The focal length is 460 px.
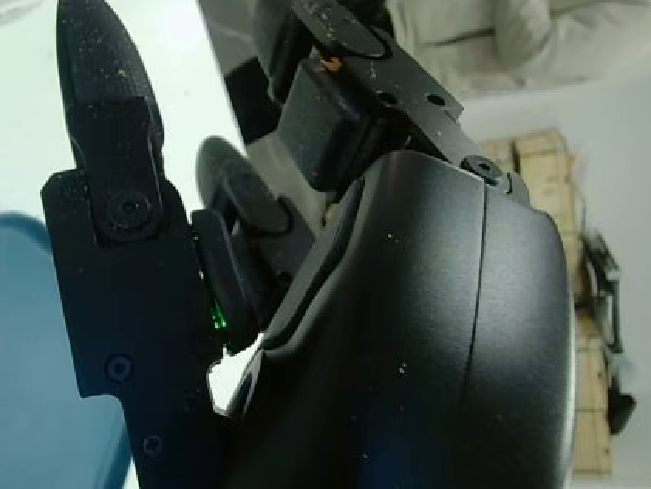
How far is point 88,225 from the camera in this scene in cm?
7.3

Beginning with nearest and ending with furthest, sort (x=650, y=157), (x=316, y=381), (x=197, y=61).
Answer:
(x=316, y=381)
(x=197, y=61)
(x=650, y=157)

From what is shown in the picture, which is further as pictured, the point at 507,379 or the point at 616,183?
the point at 616,183

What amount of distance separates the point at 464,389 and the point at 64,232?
66 mm

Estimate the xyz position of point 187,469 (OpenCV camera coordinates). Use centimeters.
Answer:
(-2.1, 3.5, 6.8)

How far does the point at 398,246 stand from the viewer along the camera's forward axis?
0.240 ft

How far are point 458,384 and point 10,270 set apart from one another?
10.15 inches

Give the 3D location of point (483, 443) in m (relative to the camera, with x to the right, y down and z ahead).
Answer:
(0.020, 0.026, 0.063)

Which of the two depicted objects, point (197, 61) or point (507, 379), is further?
point (197, 61)

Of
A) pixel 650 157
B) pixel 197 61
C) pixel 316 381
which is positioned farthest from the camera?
pixel 650 157

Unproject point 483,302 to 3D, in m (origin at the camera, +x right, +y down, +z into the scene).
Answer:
(0.023, 0.009, 0.074)

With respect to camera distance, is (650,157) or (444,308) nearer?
(444,308)

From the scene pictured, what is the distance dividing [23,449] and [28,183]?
157 mm

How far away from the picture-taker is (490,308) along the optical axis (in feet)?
0.241

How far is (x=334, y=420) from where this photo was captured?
0.203 ft

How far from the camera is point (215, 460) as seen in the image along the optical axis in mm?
70

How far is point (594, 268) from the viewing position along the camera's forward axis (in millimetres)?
3622

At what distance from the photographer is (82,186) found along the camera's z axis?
74mm

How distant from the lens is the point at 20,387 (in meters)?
0.229

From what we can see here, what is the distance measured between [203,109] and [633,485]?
4.455 m

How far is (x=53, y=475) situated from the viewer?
0.238m

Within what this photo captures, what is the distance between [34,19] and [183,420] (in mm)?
333

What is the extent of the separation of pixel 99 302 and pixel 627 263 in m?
4.170
